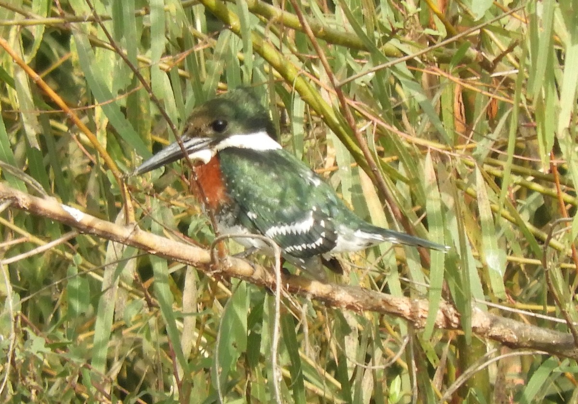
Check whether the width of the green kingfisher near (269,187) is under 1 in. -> Nope
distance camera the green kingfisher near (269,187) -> 640 mm
